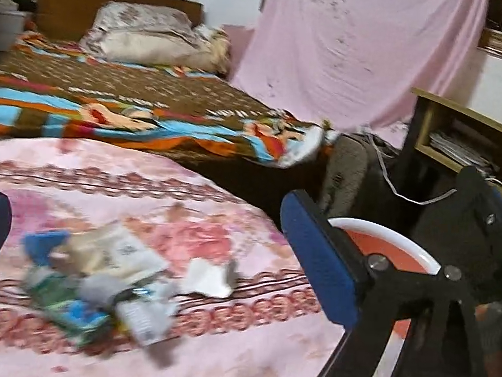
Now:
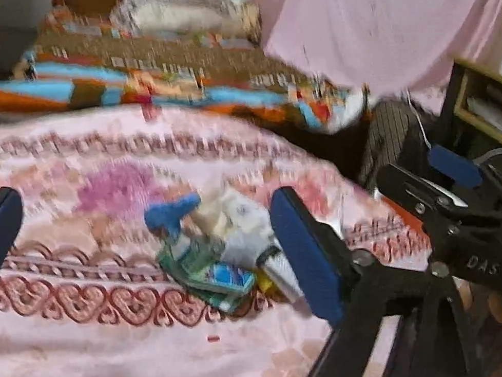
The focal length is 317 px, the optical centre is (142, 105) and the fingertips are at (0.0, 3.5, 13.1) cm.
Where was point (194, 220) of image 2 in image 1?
[69, 255]
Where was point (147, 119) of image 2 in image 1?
[60, 150]
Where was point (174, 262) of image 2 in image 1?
[31, 290]
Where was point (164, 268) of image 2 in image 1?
[30, 295]
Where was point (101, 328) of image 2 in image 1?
out of view
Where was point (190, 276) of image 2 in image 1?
[47, 306]
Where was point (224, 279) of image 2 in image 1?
[76, 314]
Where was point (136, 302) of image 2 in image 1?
out of view
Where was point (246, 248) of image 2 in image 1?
[101, 289]
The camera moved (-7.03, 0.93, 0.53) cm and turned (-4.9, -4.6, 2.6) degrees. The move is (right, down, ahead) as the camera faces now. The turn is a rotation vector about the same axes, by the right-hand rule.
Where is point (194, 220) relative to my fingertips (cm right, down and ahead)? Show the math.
Match in image 1: (69, 255)
Lens distortion: too large to triangulate
Estimated depth ≈ 21.7 cm
Right of the camera ≈ 3.7 cm
Down from the camera ≈ 8.3 cm
Offset = (right, down, depth) − fingertips = (3.7, 8.3, 21.7) − (0.0, 3.5, 13.1) = (3.7, 4.8, 8.6) cm
Would the fingertips close on that exact spot? no
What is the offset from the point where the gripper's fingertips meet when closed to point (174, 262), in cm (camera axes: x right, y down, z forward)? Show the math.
Match in image 1: (31, 290)
Lens distortion: too large to triangulate
Estimated depth ≈ 17.3 cm
Right of the camera ≈ 1.9 cm
Down from the camera ≈ 9.4 cm
Offset = (right, down, depth) − fingertips = (1.9, 9.4, 17.3) − (0.0, 3.5, 13.1) = (1.9, 5.9, 4.2) cm
Would the fingertips close on that exact spot? no
